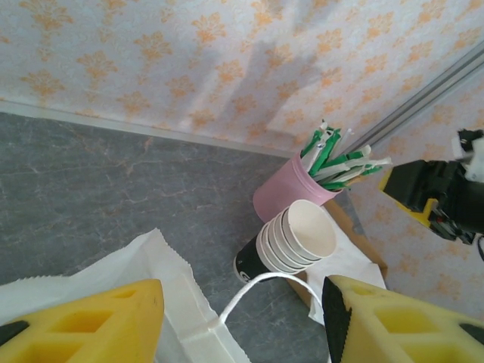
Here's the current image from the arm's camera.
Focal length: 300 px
**Question:** Distance, please: fingertips to the white bag at (195, 336).
(A) 12.9 cm
(B) 8.3 cm
**Answer:** A

